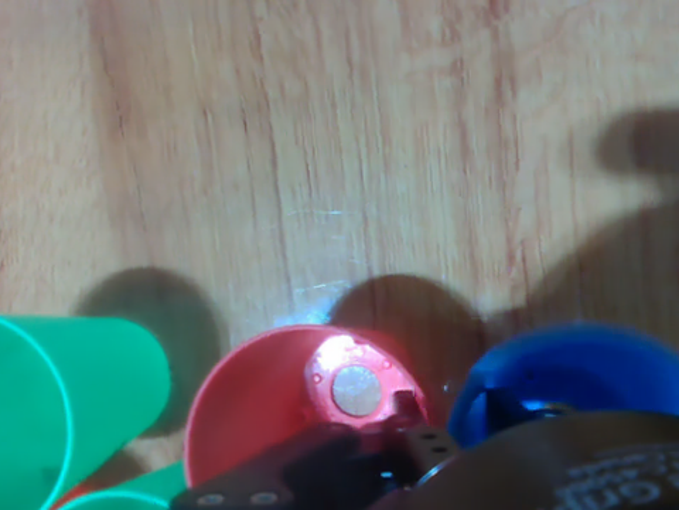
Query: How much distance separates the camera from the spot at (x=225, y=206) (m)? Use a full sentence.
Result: The camera sees the spot at (x=225, y=206) at a depth of 0.288m.
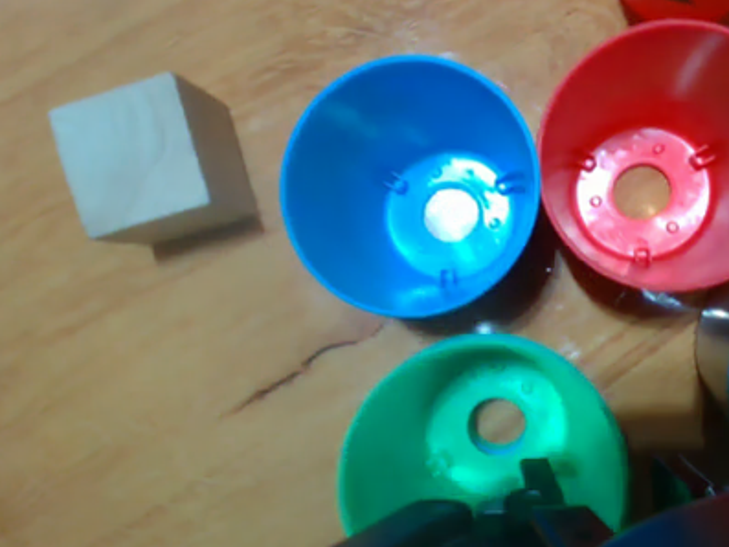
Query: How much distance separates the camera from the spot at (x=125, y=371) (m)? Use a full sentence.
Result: The camera sees the spot at (x=125, y=371) at a depth of 0.348m.
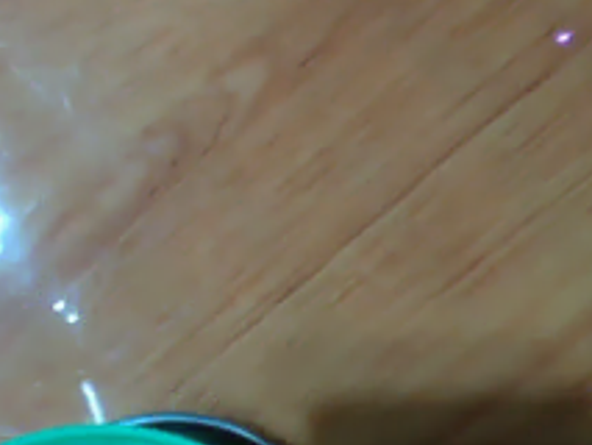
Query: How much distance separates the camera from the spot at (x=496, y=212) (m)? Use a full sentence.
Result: The camera sees the spot at (x=496, y=212) at a depth of 0.480m.
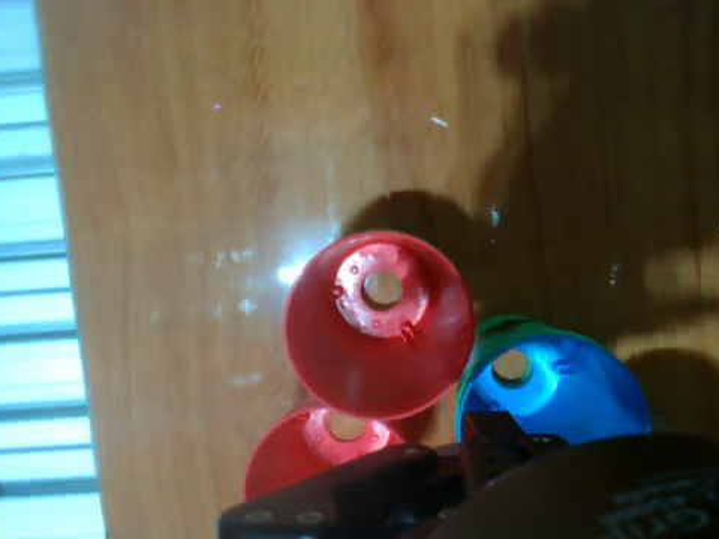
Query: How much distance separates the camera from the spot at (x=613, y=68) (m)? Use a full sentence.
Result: The camera sees the spot at (x=613, y=68) at a depth of 0.361m.
